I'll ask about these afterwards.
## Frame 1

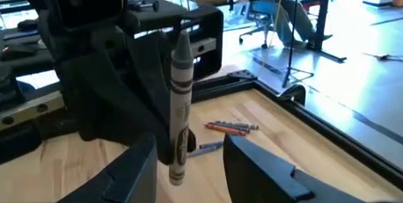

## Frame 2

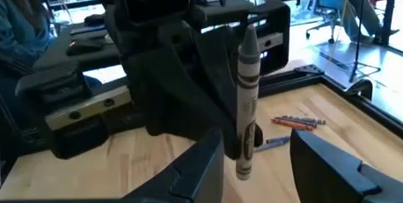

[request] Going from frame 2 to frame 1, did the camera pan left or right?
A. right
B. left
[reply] A
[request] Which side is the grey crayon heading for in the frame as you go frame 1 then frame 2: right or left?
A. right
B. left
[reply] A
